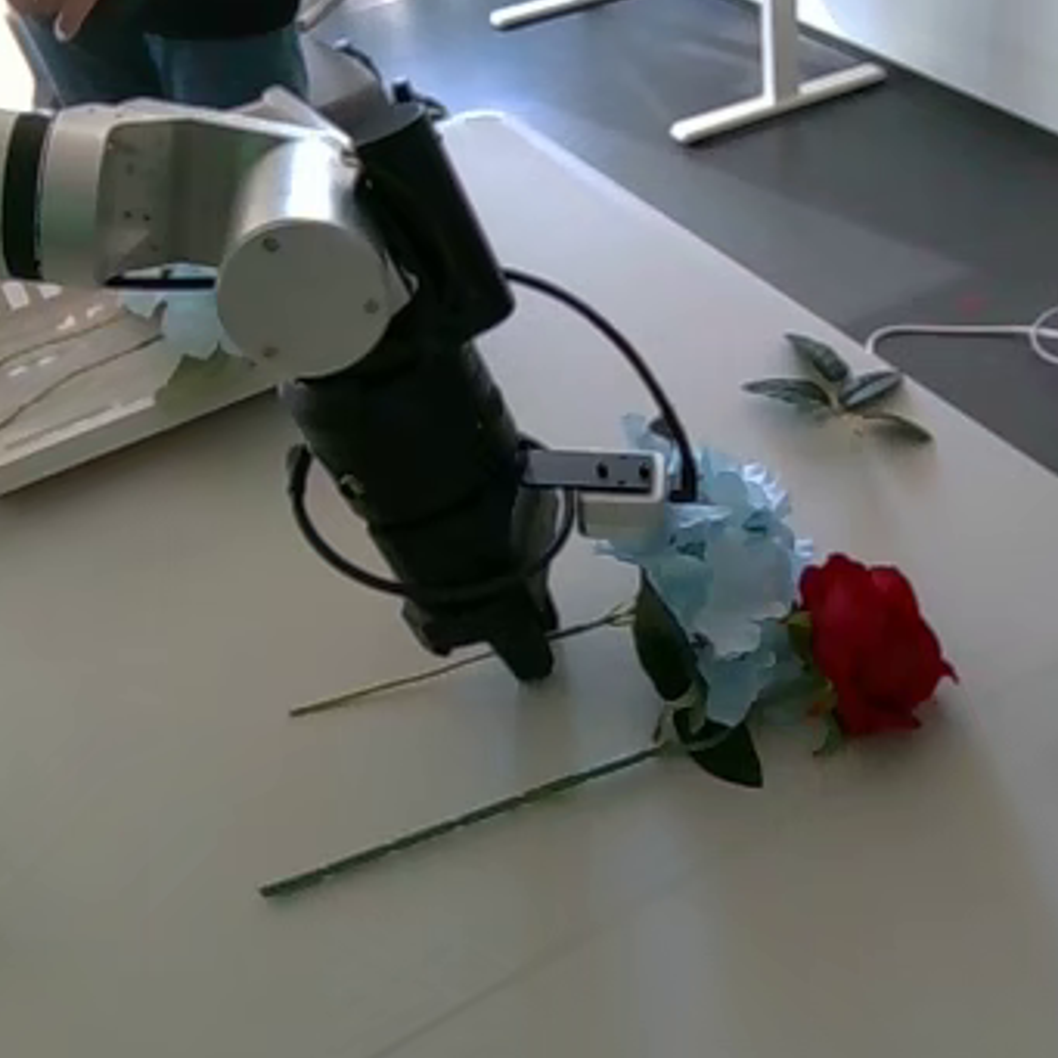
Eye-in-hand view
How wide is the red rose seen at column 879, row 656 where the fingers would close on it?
The red rose seen at column 879, row 656 measures 5.6 cm across.
